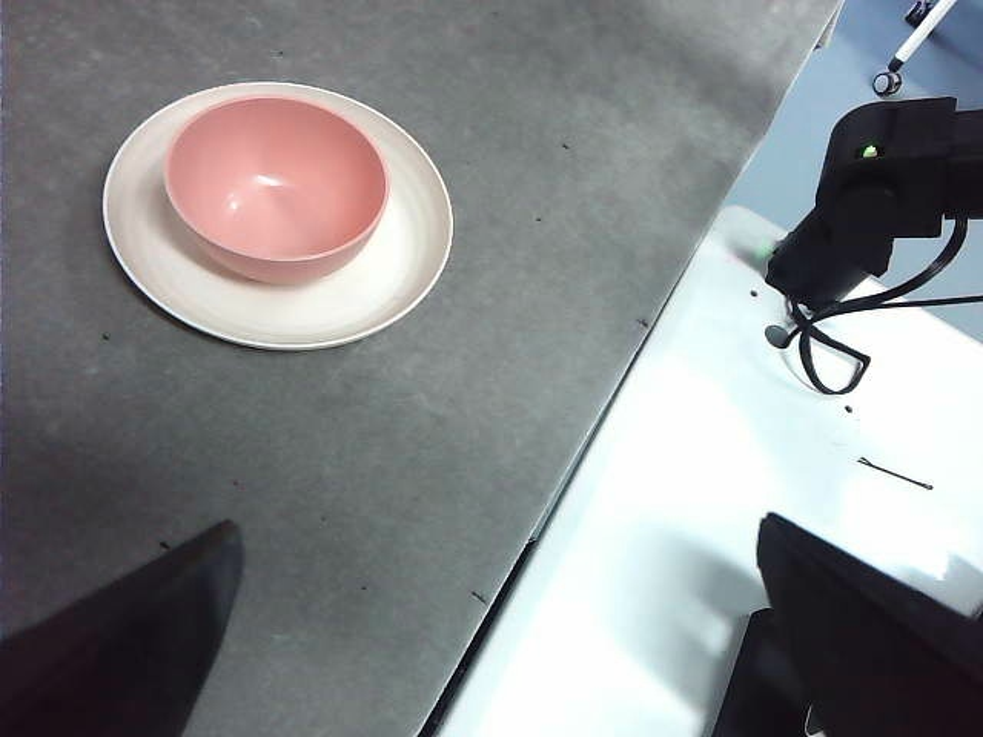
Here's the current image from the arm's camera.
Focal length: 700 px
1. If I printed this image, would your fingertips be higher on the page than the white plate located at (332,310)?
No.
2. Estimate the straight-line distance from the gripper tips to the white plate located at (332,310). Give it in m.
About 0.318 m from the white plate located at (332,310).
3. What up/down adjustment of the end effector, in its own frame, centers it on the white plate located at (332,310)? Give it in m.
The up/down move of the end effector in its own frame that lines it up with the white plate located at (332,310) is 0.042 m down.
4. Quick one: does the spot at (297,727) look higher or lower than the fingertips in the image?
In the image, the spot at (297,727) appears lower than the fingertips.
